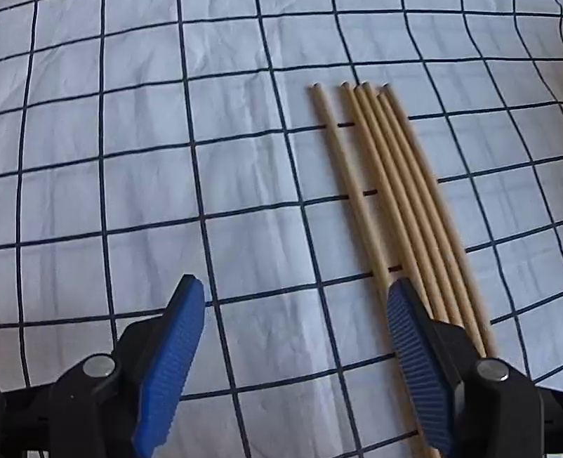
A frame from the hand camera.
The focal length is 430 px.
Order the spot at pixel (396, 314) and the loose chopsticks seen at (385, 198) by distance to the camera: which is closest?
spot at pixel (396, 314)
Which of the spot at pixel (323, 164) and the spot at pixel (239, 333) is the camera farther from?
spot at pixel (323, 164)
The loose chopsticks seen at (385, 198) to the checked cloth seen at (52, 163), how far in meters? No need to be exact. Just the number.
0.17
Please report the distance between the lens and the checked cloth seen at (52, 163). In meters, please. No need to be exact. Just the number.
0.19
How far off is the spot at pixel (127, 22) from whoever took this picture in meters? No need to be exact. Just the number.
0.22
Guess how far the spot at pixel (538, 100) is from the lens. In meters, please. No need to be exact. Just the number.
0.24
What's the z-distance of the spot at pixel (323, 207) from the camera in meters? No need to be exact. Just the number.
0.20
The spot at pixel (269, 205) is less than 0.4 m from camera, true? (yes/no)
yes
